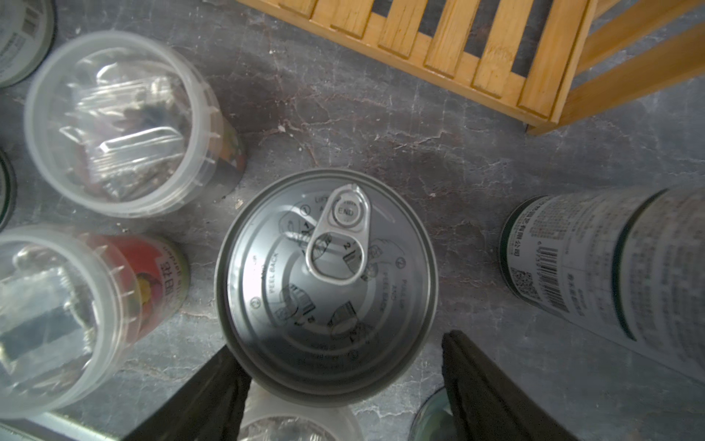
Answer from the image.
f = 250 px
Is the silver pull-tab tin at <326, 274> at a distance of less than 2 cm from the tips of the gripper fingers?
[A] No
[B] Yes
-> [A] No
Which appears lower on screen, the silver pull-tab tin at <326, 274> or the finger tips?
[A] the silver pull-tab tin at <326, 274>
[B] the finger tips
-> [B] the finger tips
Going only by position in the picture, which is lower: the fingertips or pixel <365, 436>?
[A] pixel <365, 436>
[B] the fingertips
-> [A] pixel <365, 436>
